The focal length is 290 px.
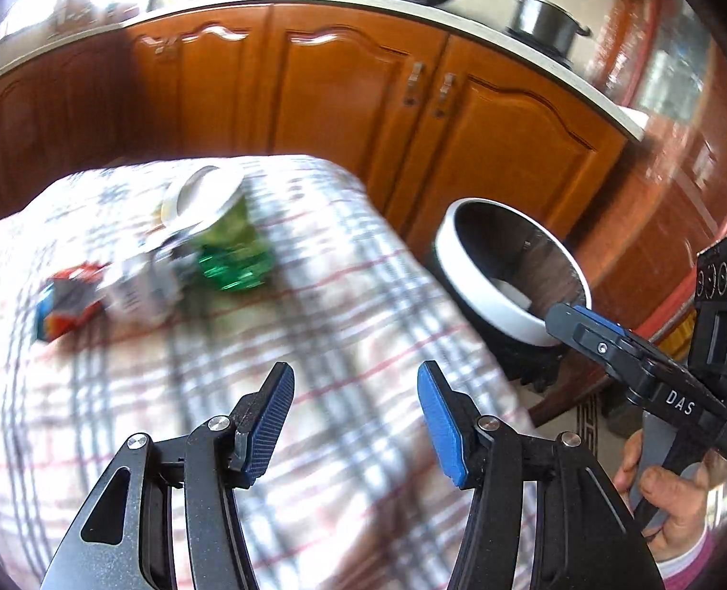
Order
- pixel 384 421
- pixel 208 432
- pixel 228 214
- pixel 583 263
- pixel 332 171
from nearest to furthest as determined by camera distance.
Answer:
pixel 208 432 < pixel 228 214 < pixel 384 421 < pixel 332 171 < pixel 583 263

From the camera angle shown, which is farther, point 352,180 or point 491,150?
point 491,150

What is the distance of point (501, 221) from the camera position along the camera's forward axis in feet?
1.198

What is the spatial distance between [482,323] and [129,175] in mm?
422

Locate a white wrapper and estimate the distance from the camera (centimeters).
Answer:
(138,294), 13.4 centimeters

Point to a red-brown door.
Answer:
(677, 170)

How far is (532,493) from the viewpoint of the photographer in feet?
0.461

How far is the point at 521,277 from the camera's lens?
0.392 metres

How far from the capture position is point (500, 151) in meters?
0.553

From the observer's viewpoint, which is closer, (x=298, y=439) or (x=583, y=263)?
(x=298, y=439)

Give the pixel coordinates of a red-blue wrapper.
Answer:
(64, 308)

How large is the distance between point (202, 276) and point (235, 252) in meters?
0.064

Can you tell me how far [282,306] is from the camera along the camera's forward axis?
196mm

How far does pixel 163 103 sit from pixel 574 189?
1.345 metres

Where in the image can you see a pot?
(541, 15)

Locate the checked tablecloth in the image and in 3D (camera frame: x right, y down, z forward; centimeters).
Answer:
(347,313), at (-1.1, 1.3, 20.7)

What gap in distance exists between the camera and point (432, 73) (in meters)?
0.489

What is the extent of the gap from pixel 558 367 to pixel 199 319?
349 millimetres

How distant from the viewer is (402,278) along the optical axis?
22.5 centimetres

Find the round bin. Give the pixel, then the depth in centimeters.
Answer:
(487, 304), 24.4 centimeters

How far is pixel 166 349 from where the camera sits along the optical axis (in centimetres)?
15.2

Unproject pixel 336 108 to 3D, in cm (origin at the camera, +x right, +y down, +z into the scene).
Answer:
(-6.2, -45.8, 62.1)

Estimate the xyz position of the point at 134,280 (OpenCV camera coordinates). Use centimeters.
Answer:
(-12.8, -0.8, 12.9)
